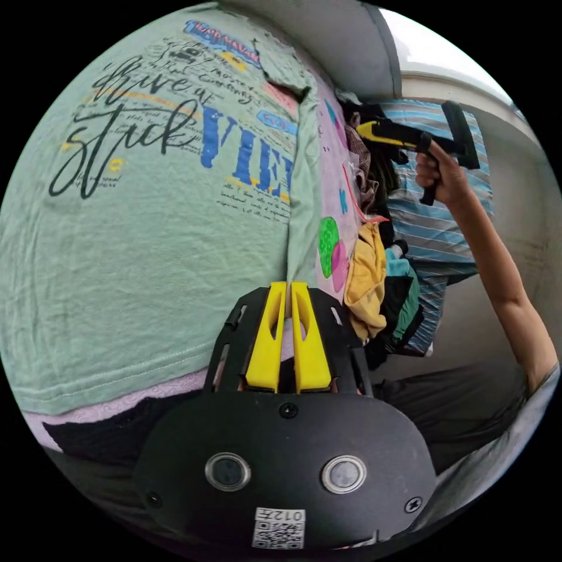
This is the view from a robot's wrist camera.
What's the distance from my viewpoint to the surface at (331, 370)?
The depth is 2.5 inches.
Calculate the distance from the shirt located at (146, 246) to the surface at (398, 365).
Roughly 94.7 inches.
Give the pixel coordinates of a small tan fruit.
I can't find the small tan fruit in this picture.
